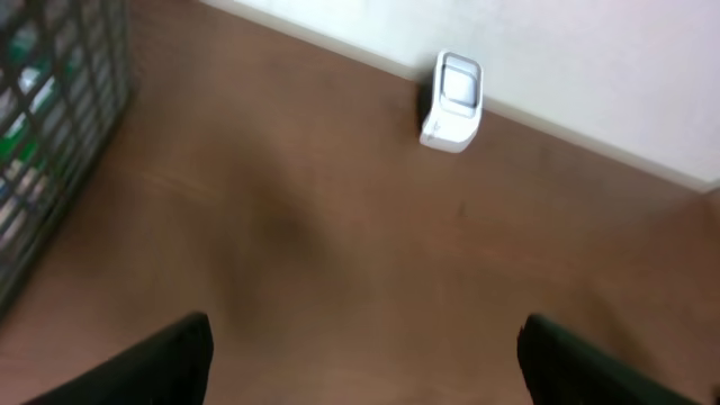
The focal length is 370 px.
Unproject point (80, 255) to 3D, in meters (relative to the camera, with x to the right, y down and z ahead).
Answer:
(-0.273, 0.051, 0.349)

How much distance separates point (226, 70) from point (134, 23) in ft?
0.453

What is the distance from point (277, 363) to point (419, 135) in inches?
15.92

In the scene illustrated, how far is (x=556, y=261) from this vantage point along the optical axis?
58.2cm

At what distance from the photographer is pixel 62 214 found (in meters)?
0.351

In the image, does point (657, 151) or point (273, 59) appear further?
point (657, 151)

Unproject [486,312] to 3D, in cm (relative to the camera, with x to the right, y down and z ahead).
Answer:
(16.6, 14.6, 48.9)

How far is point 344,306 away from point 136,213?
24.8 cm

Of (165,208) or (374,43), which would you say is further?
(374,43)

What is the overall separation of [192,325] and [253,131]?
1.427 feet

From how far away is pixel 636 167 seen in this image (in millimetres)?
823

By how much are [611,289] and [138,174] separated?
2.334 feet

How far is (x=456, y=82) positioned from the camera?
581 millimetres

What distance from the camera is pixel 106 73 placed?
1.094 feet

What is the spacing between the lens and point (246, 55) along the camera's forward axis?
0.551 m

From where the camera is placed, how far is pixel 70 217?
1.186ft

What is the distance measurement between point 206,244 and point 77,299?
0.397 ft

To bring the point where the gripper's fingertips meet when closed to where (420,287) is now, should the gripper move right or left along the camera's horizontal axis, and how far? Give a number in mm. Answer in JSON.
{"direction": "right", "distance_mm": 74}

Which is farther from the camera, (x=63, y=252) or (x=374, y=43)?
(x=374, y=43)

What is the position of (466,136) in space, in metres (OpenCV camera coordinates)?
(0.168, -0.108, 0.594)

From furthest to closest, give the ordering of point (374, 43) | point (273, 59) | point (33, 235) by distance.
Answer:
point (374, 43) > point (273, 59) > point (33, 235)

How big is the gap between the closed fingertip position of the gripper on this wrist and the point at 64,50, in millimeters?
293

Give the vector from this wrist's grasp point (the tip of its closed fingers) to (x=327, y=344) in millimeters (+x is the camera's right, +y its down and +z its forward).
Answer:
(-37, 120, 299)

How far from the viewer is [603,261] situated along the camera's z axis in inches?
24.64

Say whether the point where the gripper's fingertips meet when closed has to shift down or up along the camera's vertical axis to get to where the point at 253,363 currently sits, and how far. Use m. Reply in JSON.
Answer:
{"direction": "down", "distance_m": 0.125}

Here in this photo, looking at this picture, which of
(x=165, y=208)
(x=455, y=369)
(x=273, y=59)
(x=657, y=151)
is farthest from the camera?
(x=657, y=151)

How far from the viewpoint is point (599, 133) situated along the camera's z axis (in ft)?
2.564
